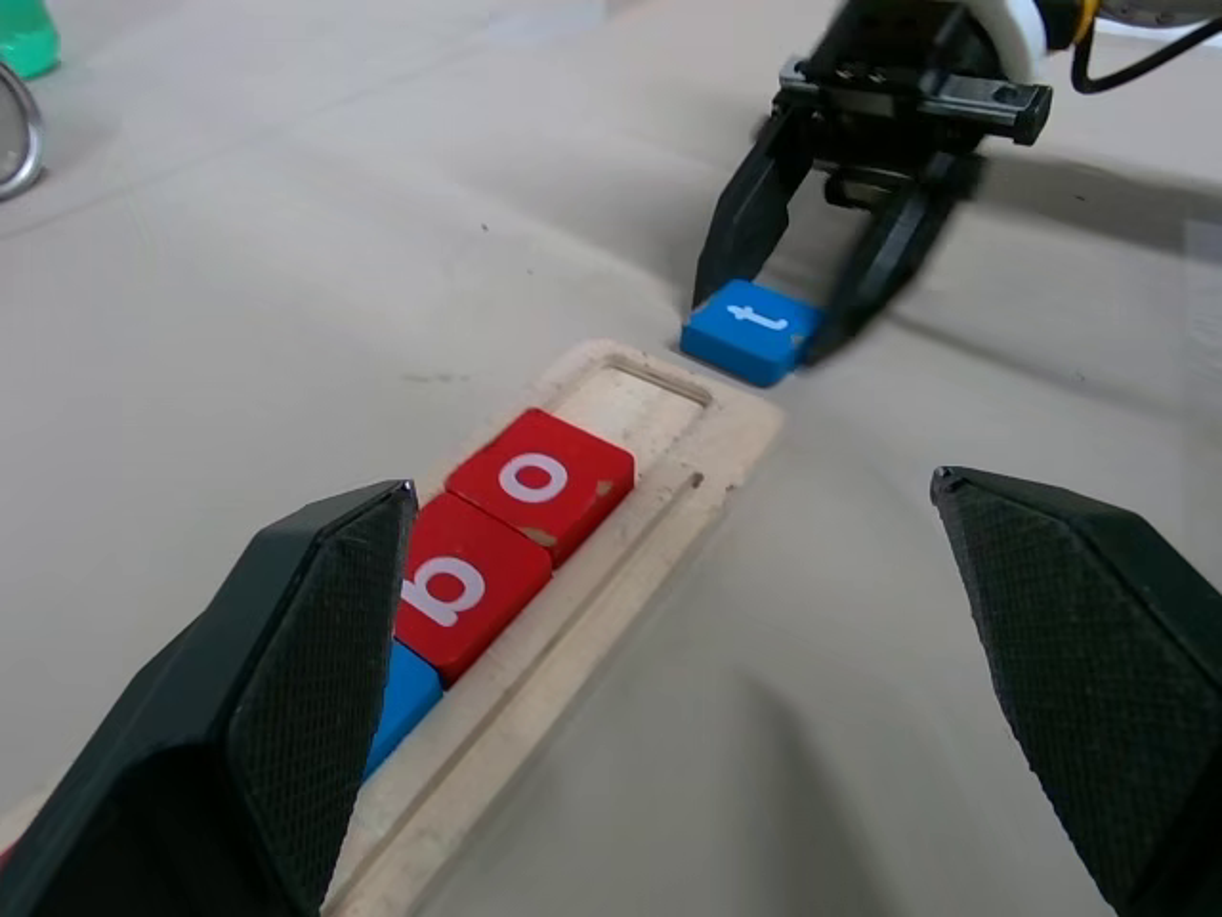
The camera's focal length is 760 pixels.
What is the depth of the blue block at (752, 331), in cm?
21.9
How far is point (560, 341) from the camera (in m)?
0.221
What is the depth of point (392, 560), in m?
0.094
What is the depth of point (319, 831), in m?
0.070
